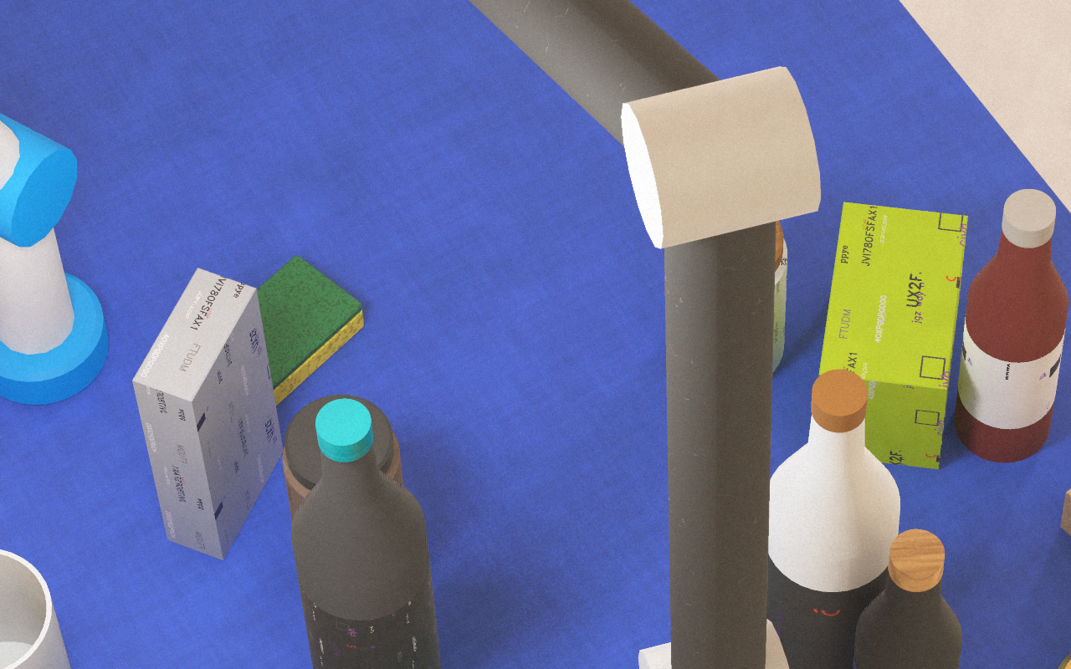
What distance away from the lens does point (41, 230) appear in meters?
2.310

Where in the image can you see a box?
(209, 413)

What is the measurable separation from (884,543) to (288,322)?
0.469m

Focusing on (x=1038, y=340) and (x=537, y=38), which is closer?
(x=537, y=38)

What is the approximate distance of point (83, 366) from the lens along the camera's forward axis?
243.1 centimetres

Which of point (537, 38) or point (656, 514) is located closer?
point (537, 38)

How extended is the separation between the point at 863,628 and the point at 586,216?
0.447m

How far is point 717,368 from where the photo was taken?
185.1 cm

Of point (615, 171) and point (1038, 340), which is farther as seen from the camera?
point (615, 171)

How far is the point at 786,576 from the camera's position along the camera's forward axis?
2190 mm

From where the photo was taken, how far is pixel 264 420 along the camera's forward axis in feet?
7.760

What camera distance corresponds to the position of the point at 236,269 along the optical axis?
8.201 feet

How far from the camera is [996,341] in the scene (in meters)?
2.292

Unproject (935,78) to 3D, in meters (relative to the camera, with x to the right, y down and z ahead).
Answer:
(0.266, -0.171, 2.566)

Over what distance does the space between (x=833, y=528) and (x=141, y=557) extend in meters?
0.476

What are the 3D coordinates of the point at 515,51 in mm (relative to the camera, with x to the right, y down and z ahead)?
(-14, -190, 2590)

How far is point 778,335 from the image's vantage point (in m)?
2.409

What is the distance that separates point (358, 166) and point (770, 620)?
0.474m
